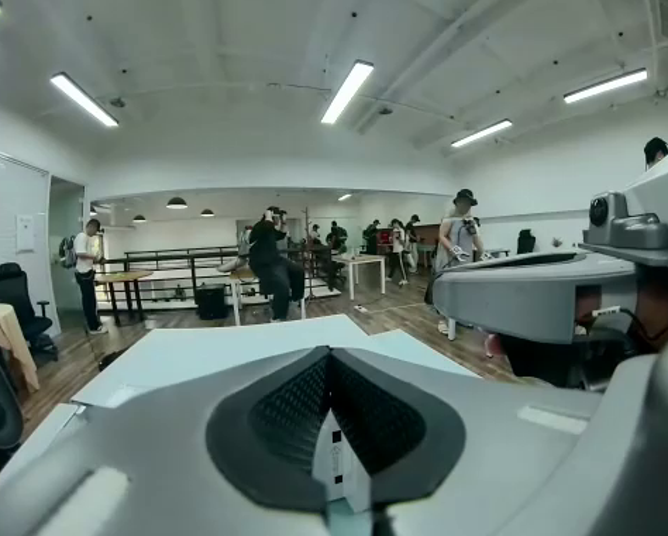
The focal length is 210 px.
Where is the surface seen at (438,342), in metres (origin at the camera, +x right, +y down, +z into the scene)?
(1.142, 0.827, 2.162)

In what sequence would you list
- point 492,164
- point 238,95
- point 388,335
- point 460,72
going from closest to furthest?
point 388,335 < point 460,72 < point 238,95 < point 492,164

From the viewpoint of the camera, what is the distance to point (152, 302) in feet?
10.687

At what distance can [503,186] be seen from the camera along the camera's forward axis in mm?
3836

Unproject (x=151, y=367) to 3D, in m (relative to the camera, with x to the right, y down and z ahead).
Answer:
(-0.266, 0.154, 0.245)

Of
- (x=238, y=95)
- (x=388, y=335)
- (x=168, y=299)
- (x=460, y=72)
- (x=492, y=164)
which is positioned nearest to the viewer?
(x=388, y=335)

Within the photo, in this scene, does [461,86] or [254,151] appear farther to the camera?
[254,151]

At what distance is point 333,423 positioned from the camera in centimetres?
22.2

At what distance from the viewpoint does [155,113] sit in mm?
2561

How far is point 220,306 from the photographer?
3131 mm

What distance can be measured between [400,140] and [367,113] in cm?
137.8

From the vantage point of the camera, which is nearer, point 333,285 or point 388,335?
point 388,335

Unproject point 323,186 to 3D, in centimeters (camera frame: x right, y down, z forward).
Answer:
(-20.9, -160.5, 400.1)

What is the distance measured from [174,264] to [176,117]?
2.776m

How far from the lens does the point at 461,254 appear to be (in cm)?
215.1

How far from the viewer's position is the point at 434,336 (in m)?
2.288

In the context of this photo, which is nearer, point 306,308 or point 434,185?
point 306,308

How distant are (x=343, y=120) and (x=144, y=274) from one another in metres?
4.689

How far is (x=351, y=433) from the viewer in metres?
0.096

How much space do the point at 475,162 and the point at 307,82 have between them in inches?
172.35

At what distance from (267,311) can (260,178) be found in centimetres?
237.1

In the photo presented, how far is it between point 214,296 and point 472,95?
17.637 ft

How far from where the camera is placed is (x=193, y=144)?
3.011 meters
